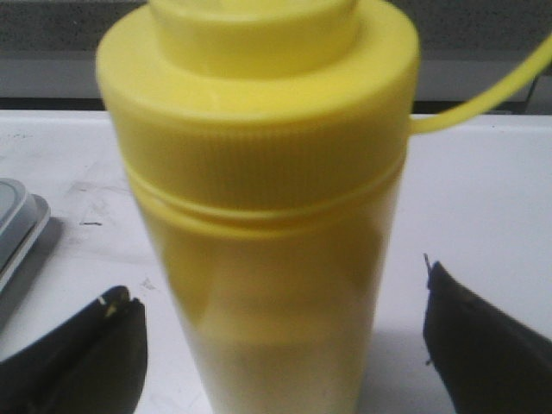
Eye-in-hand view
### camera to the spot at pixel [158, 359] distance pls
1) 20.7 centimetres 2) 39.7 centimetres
1

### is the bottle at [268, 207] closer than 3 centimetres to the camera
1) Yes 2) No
2

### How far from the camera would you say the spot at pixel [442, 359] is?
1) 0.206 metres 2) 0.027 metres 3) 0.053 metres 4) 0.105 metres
4

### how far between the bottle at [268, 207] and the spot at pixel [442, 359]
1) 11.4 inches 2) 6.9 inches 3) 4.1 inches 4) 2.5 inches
4

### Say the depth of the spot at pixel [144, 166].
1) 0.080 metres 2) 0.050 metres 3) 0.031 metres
1

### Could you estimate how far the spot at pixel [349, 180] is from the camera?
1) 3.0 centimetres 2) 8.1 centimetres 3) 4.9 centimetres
2

